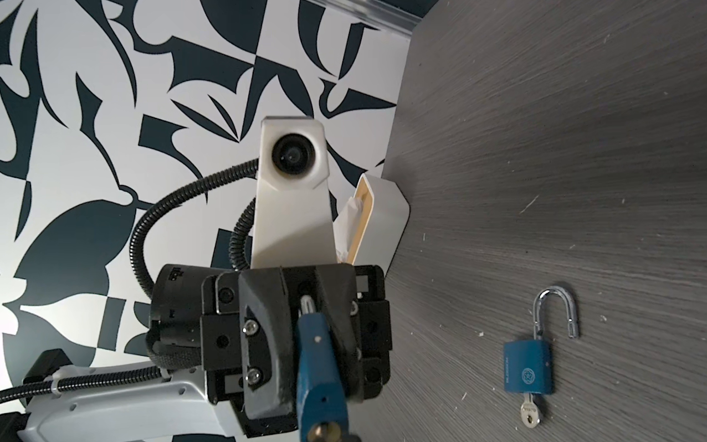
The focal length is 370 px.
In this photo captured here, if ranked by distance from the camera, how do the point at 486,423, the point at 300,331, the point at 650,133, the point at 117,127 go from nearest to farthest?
the point at 300,331 → the point at 650,133 → the point at 486,423 → the point at 117,127

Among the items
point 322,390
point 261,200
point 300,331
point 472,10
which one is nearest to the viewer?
point 322,390

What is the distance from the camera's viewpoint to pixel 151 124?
69.9 cm

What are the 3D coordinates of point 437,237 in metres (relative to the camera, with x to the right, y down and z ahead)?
(0.103, 0.021, 0.472)

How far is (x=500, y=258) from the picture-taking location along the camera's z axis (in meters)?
0.345

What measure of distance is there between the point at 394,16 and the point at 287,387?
2.625ft

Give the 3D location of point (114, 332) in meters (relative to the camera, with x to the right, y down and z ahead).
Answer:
(-0.459, 0.201, 0.681)

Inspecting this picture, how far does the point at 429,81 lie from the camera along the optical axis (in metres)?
0.613

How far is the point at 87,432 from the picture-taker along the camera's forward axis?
295mm

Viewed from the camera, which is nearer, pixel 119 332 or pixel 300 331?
pixel 300 331

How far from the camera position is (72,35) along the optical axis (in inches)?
26.15

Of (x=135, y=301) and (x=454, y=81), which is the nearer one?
(x=454, y=81)

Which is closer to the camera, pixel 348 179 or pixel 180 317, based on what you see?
pixel 180 317

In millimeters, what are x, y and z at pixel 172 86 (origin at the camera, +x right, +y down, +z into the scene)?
(-348, -239, 709)

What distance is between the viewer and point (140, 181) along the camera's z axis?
0.694m

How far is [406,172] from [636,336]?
1.417 ft

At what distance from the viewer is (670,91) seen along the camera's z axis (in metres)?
0.238

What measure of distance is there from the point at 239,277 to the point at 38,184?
695mm

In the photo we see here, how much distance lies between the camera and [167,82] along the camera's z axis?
0.706m

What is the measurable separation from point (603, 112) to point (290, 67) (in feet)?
2.025

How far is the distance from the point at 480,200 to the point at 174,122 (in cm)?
59.0

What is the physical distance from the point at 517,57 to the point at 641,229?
0.233 meters

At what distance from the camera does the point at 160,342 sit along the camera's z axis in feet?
0.804
